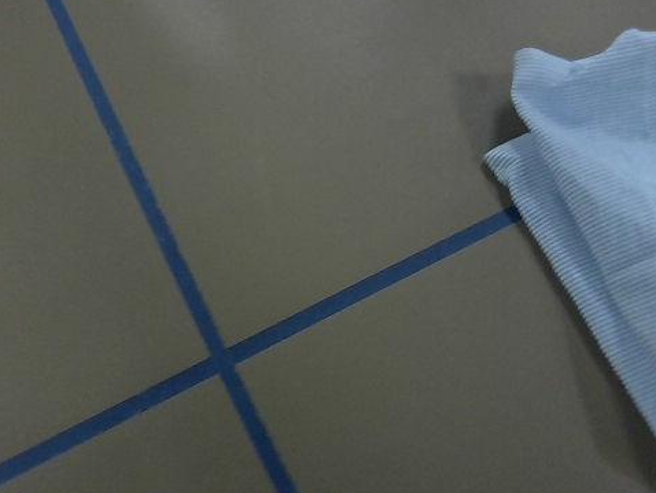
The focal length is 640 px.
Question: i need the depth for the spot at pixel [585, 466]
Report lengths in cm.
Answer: Approx. 32.7 cm.

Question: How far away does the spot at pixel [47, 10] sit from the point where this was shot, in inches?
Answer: Approx. 16.8 in.

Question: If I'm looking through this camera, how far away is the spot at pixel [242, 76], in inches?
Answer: Approx. 16.1 in.

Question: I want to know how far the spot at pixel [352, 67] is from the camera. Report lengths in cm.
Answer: Approx. 41.1 cm.

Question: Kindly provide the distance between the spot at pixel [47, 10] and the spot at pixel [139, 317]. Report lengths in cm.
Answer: Approx. 22.9 cm.

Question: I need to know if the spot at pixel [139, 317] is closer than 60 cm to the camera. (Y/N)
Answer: Y.

